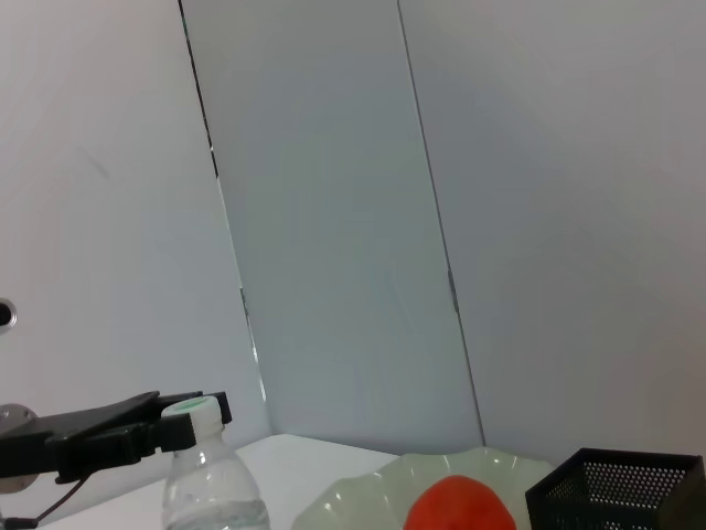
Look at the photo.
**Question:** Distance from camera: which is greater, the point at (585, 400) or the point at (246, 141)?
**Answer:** the point at (246, 141)

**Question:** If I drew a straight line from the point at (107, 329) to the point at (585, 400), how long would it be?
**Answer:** about 604 mm

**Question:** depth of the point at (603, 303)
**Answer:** about 590 mm

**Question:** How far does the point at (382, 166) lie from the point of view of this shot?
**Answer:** about 761 mm

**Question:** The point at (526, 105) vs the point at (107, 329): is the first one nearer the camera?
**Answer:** yep

